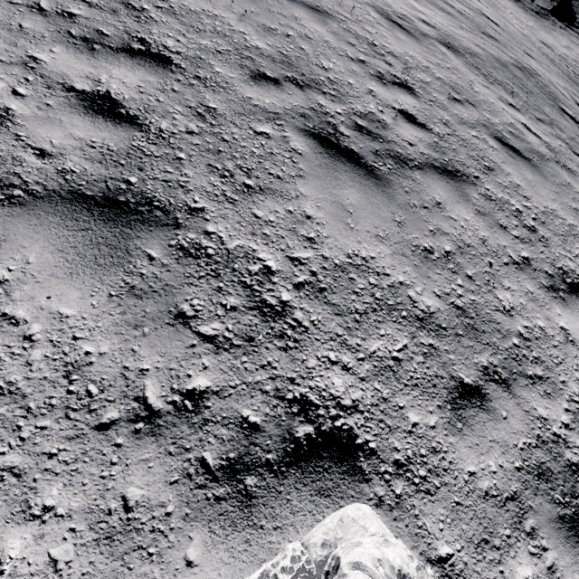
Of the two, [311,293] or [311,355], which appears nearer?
[311,355]

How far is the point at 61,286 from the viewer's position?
178cm

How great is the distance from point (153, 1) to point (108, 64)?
5.42 ft

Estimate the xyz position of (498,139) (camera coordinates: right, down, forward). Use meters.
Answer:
(3.85, -2.76, 5.34)

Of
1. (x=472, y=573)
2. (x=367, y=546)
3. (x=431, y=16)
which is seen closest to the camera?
(x=367, y=546)

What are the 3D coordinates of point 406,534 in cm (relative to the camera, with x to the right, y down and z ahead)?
(69, 145, 171)

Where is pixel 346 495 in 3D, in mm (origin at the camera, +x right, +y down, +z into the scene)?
(334, 1217, 1712)

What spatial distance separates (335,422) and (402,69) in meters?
6.33

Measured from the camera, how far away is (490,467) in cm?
208

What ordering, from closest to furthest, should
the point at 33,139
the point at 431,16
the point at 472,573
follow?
the point at 472,573 < the point at 33,139 < the point at 431,16

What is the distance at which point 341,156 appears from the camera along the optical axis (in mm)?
3365

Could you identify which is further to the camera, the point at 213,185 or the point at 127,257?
the point at 213,185

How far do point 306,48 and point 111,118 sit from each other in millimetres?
3411

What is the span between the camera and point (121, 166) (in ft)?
7.65

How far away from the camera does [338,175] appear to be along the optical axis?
3.19 m

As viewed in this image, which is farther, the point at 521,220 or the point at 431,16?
the point at 431,16

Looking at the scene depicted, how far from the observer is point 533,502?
2049mm

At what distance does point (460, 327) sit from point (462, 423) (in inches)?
34.4

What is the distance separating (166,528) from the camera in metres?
1.41

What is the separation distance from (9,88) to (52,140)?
650mm

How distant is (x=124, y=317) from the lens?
5.92 feet

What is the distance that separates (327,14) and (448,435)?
23.2 ft

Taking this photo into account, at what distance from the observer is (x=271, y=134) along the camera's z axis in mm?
3148
